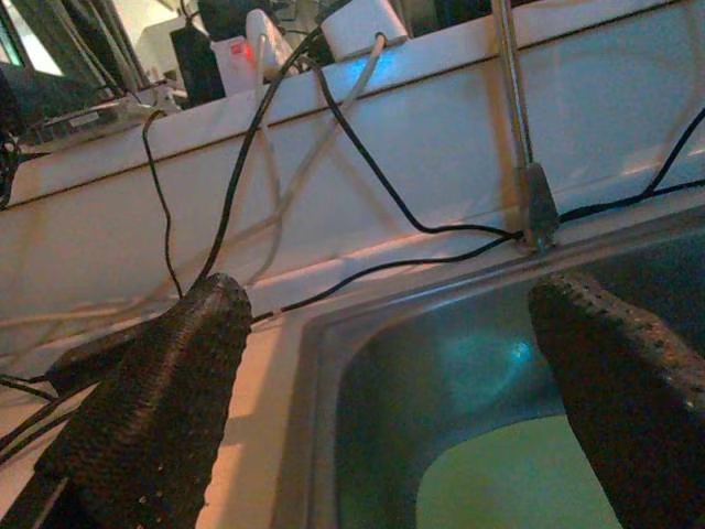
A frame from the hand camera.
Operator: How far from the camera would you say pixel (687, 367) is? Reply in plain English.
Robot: Somewhere near 6.2 centimetres.
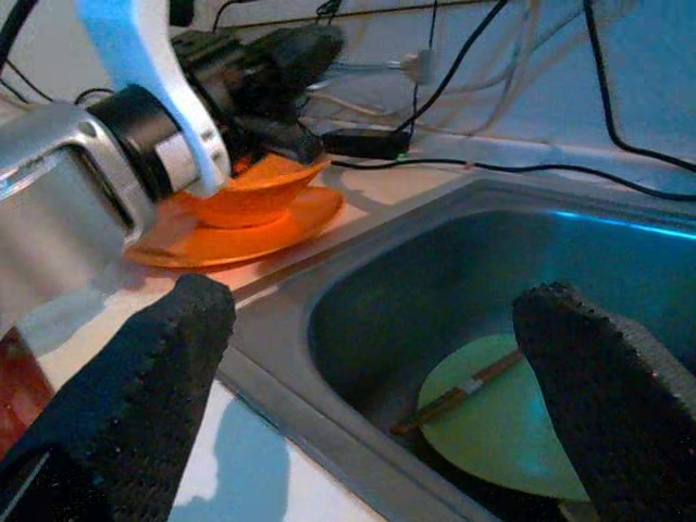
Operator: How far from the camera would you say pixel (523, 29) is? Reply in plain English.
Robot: Somewhere near 48.2 centimetres.
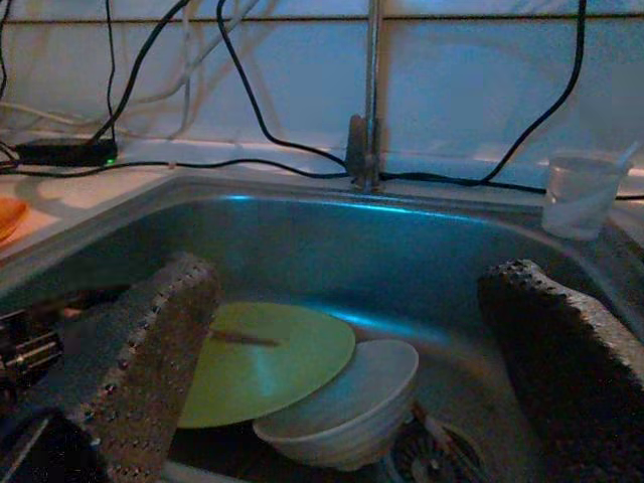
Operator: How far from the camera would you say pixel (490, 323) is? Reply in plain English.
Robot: Somewhere near 9.6 centimetres.
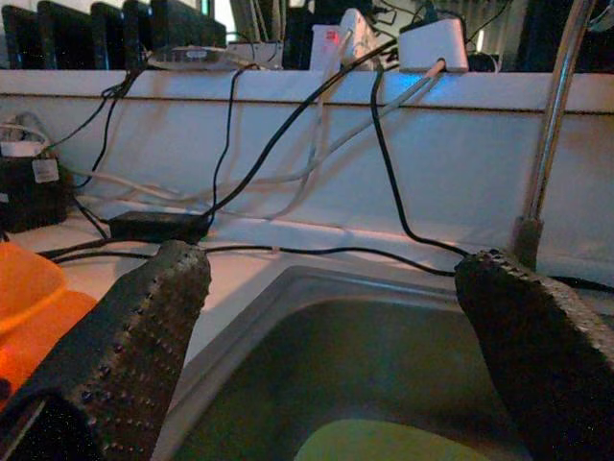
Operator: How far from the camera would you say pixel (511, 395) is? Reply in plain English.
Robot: Somewhere near 7.9 centimetres.
